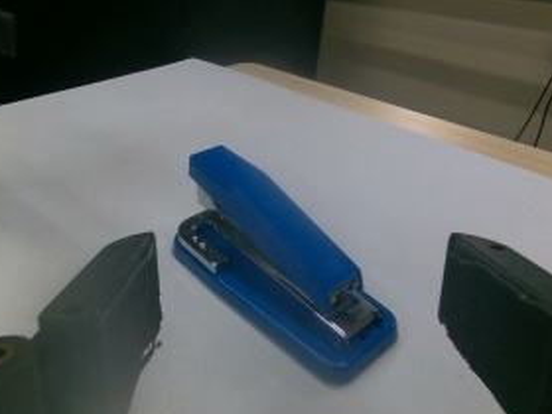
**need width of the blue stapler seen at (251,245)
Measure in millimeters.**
59 millimeters wide.

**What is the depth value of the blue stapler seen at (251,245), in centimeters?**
Roughly 22.0 centimeters.

